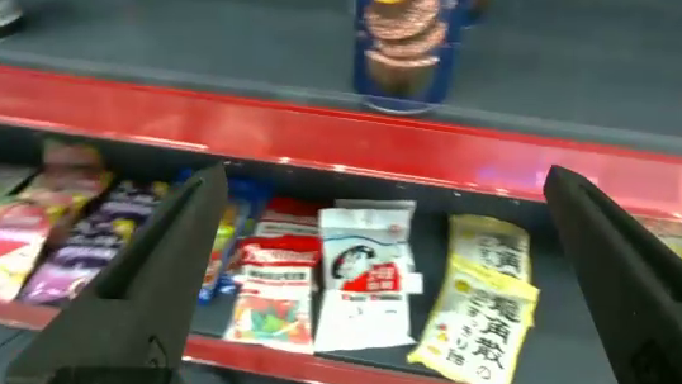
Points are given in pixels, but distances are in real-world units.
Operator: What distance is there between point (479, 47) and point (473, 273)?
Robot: ~40.8 centimeters.
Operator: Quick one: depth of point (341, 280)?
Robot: ~60.9 centimeters.
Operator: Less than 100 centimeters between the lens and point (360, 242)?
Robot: Yes.
